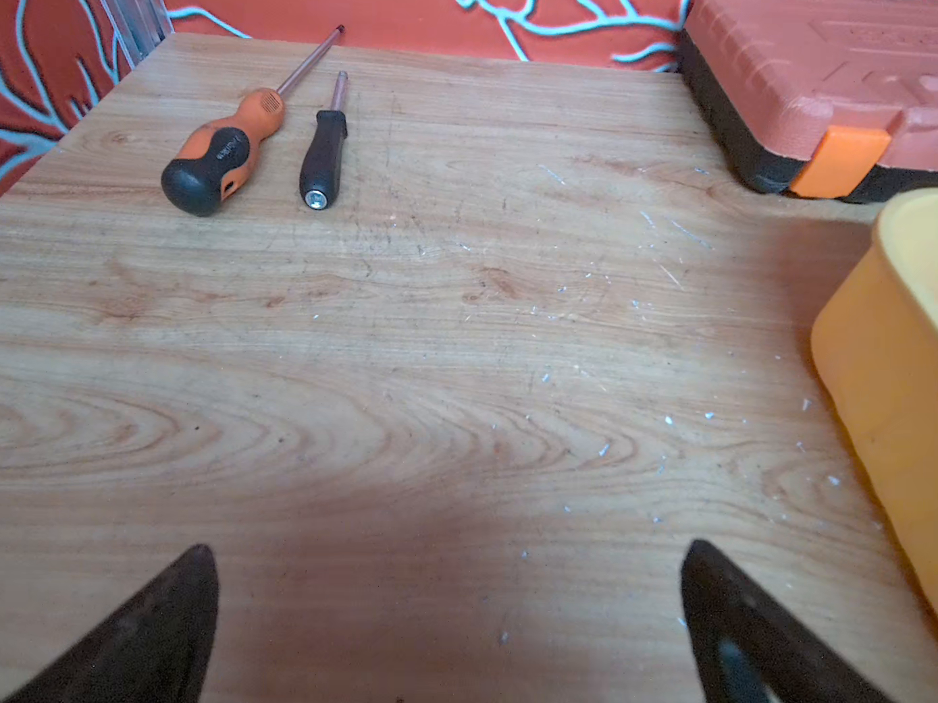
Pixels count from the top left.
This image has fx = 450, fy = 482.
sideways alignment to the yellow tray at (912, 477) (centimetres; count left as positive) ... -15.8
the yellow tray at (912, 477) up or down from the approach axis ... down
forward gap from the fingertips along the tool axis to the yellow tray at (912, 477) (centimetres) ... 5.0
